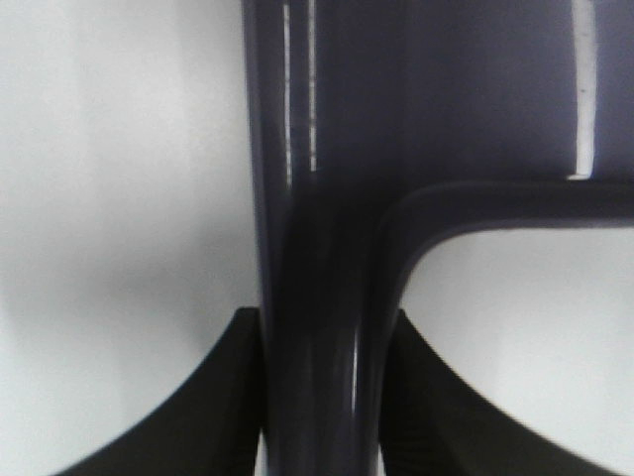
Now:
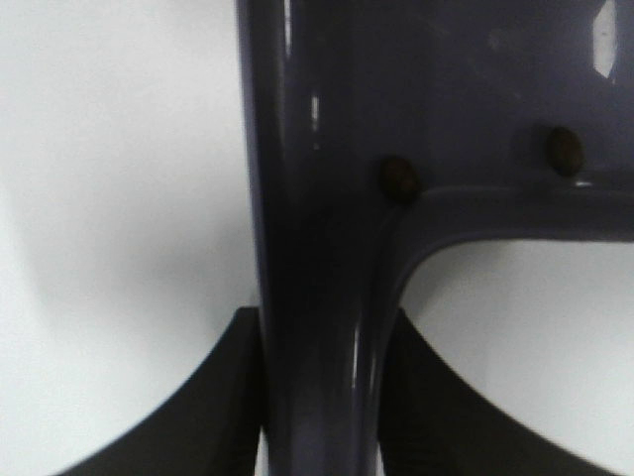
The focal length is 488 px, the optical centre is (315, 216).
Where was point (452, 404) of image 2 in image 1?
on the gripper
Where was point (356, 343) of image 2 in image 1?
moved
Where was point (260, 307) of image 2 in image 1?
on the gripper
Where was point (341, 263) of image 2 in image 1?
moved
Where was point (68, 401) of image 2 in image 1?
out of view
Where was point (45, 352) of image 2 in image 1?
out of view
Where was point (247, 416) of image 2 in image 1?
on the gripper
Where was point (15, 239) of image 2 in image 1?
out of view
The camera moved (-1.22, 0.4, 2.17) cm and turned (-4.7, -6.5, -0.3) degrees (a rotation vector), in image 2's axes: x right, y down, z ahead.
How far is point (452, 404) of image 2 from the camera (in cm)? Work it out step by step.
In image 1: it moves with the camera, so can't triangulate
Estimated depth ≈ 7.8 cm
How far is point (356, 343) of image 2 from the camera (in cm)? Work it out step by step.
In image 1: it moved, so can't triangulate
Estimated depth ≈ 12.5 cm
